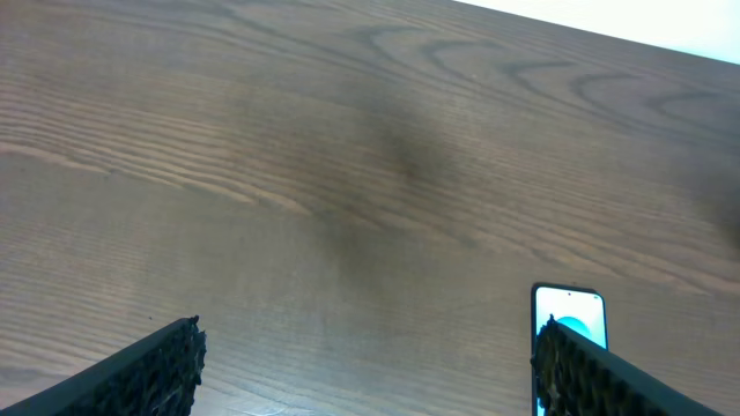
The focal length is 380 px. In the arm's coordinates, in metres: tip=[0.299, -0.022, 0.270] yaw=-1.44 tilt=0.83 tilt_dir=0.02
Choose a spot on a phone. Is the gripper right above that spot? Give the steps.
Phone: at (574, 305)
Spot straight below the gripper: (335, 349)
Error right in the image ≈ 0.242 m
Error up in the image ≈ 0.044 m
Image right, in the arm's axes = (cos(yaw), sin(yaw)) = (cos(-1.44), sin(-1.44)) = (0.130, -0.991)
Image up, in the arm's axes = (-sin(yaw), cos(yaw)) = (0.991, 0.130)
Move = error right · image right + error up · image up = 0.242 · (0.130, -0.991) + 0.044 · (0.991, 0.130) = (0.075, -0.234) m
Goal = tip + move = (0.299, -0.022) + (0.075, -0.234) = (0.374, -0.256) m
Distance to move = √(0.075² + (-0.234)²) = 0.246 m
Lined up (within 0.02 m)? 0.246 ≥ 0.02, so no
